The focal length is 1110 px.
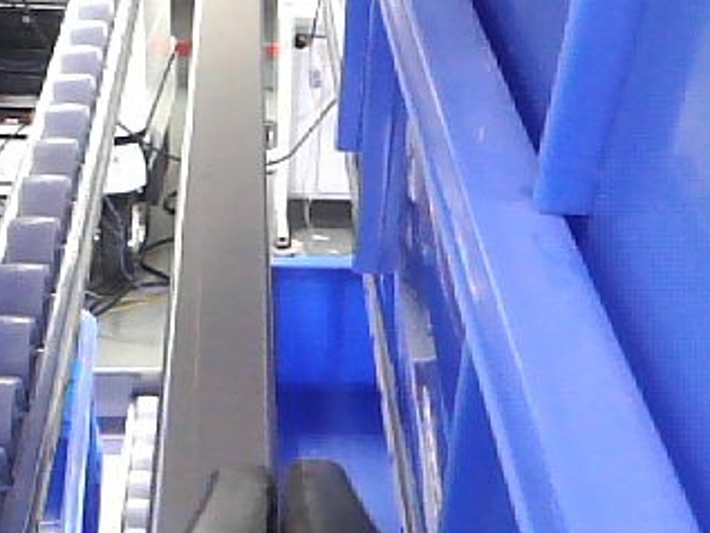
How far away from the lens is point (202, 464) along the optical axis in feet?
1.195

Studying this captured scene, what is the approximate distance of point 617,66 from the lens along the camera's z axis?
177 mm

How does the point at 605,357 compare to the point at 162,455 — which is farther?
the point at 162,455

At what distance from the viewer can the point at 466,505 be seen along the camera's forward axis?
0.238m

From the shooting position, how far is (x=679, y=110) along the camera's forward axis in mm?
156

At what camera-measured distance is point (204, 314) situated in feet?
1.463

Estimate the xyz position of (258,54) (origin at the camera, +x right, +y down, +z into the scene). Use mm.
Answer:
(-56, -123, 641)

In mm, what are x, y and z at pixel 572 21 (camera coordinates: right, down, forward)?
(34, -39, 180)

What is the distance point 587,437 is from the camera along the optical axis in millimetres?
147

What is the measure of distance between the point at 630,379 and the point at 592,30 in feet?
0.182

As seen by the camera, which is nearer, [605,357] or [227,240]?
[605,357]

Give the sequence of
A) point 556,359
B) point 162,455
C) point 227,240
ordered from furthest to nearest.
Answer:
point 227,240 > point 162,455 > point 556,359

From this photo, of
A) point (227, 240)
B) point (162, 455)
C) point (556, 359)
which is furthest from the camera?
point (227, 240)

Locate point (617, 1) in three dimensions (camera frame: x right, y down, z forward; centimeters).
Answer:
(3.9, -4.0, 17.2)

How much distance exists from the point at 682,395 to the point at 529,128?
106mm

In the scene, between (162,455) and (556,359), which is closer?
(556,359)

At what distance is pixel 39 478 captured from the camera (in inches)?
15.45

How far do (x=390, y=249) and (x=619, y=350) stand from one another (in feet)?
0.918

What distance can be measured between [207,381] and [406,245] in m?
0.089

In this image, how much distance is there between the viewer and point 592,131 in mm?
184

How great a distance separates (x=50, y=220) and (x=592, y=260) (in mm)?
336

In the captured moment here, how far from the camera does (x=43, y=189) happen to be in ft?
1.609

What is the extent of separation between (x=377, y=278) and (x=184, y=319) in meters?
0.092
